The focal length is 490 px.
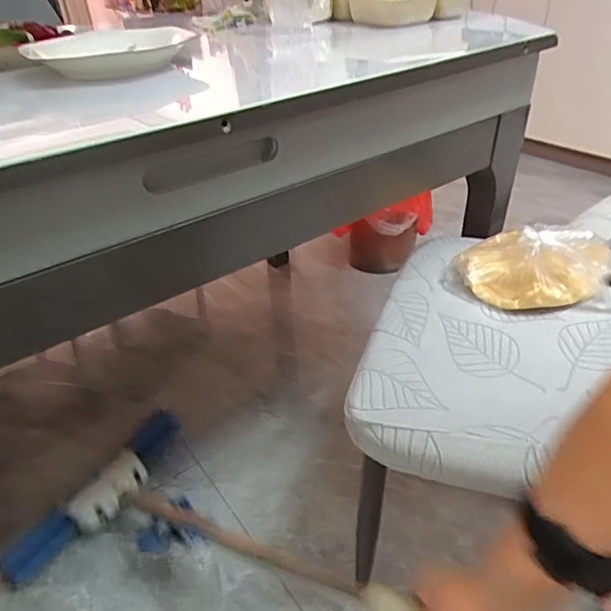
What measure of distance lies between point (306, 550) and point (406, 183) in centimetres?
63.0

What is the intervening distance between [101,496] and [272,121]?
714mm

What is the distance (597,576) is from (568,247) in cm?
40.1

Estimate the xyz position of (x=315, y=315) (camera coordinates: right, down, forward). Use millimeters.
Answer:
(27, 27, 1349)

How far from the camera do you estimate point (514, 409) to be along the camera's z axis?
19.73 inches

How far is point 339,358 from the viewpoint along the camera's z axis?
1.237 metres

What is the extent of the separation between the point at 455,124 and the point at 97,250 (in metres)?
0.487

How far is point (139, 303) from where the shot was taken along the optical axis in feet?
1.633

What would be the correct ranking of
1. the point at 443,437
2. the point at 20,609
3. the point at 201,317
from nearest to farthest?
1. the point at 443,437
2. the point at 20,609
3. the point at 201,317

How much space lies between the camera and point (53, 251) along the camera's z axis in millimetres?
416

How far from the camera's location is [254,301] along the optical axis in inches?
53.20

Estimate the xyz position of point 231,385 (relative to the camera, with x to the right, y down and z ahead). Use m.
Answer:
(-0.179, 0.194, 1.182)

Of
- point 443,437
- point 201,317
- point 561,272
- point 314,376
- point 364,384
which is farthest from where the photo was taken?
point 201,317

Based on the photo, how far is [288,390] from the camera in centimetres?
112.0

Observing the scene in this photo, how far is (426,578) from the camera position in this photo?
80.8 centimetres

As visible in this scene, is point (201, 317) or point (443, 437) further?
point (201, 317)

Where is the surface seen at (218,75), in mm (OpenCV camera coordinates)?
(-181, -481, 1024)

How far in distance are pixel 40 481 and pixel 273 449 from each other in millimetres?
484

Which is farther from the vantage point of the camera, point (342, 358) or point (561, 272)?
point (342, 358)

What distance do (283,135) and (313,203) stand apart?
101 millimetres

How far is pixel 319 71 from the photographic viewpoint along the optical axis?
0.939 m

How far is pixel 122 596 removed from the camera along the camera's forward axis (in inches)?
31.60

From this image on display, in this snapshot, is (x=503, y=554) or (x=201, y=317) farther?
(x=201, y=317)
